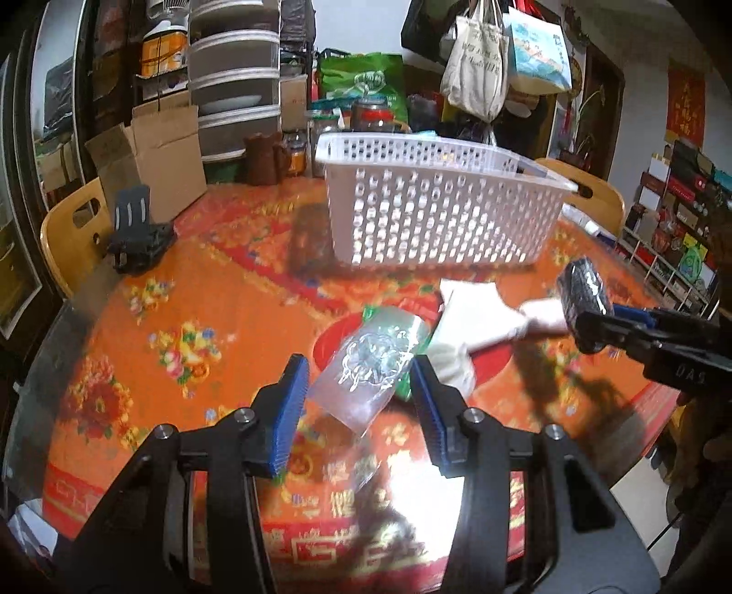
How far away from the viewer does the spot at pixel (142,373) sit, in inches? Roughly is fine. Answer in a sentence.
The spot at pixel (142,373) is at a depth of 7 inches.
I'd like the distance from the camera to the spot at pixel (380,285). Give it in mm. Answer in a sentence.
Along the camera's viewing axis, the spot at pixel (380,285) is 288 millimeters out.
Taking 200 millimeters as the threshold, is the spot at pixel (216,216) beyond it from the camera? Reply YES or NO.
YES.
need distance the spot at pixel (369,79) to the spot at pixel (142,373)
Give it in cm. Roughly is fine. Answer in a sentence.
The distance separating the spot at pixel (369,79) and the spot at pixel (142,373) is roughly 122 centimeters.
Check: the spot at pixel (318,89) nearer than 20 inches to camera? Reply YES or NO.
NO.
